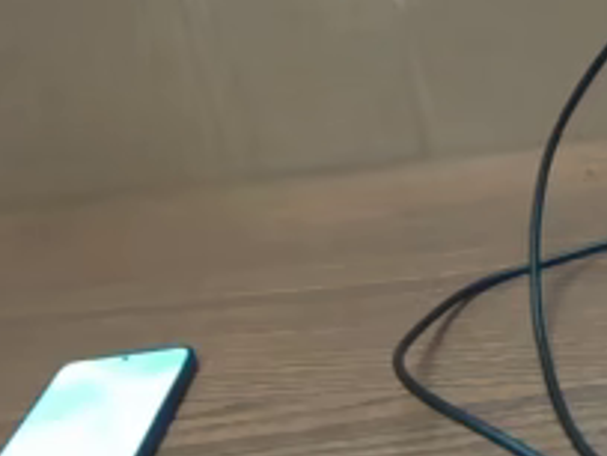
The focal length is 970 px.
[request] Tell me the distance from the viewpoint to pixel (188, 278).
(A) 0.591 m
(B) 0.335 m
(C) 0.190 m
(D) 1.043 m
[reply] (A) 0.591 m
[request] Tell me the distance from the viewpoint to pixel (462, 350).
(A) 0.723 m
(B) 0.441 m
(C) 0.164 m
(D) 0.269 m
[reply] (B) 0.441 m
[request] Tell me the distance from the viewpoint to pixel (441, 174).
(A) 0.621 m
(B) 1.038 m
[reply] (A) 0.621 m
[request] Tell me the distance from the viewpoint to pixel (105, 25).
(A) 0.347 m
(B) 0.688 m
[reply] (B) 0.688 m
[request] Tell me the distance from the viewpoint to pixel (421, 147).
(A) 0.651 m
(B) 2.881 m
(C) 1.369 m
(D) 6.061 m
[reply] (A) 0.651 m
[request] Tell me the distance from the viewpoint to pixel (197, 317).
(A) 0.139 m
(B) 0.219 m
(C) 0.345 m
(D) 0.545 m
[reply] (D) 0.545 m
